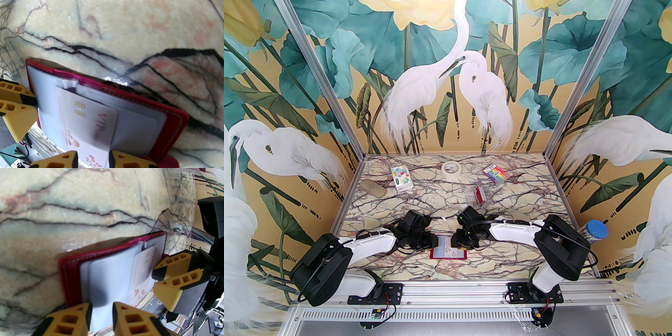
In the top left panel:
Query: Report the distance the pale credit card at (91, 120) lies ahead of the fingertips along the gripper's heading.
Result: 0.9 centimetres
